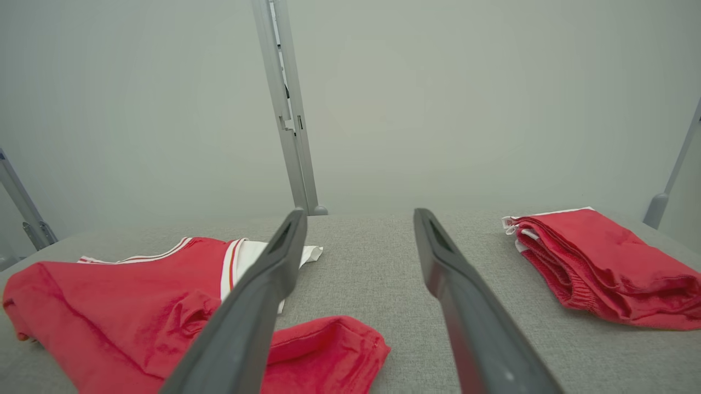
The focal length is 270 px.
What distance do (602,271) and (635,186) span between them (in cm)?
71.7

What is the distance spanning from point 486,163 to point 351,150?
354mm

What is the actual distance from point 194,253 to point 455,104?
2.049ft

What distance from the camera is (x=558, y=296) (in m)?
0.25

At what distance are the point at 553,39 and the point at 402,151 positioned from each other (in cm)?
40.9

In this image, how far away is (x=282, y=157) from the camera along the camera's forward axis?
0.75 metres

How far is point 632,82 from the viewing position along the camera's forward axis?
1.946 feet

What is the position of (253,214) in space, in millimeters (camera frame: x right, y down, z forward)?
(-299, 58, 836)

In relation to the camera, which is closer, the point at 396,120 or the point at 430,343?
the point at 430,343

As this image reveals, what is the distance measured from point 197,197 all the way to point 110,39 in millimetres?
466

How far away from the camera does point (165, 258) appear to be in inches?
14.79

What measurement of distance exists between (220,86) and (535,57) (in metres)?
0.76

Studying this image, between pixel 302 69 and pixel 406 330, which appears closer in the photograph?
pixel 406 330

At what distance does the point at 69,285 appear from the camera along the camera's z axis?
11.26 inches

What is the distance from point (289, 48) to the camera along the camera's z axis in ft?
2.09

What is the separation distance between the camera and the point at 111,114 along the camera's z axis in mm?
747

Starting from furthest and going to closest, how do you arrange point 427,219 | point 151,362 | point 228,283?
1. point 228,283
2. point 151,362
3. point 427,219

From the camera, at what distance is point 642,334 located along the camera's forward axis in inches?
8.51

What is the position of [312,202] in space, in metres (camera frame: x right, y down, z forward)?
(-0.110, 0.020, 0.801)

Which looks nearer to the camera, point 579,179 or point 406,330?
point 406,330

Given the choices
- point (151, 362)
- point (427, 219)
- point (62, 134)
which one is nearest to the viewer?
point (427, 219)

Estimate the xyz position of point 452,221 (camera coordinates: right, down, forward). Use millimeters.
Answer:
(154, 39, 410)

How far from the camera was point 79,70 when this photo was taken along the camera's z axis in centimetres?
70.3
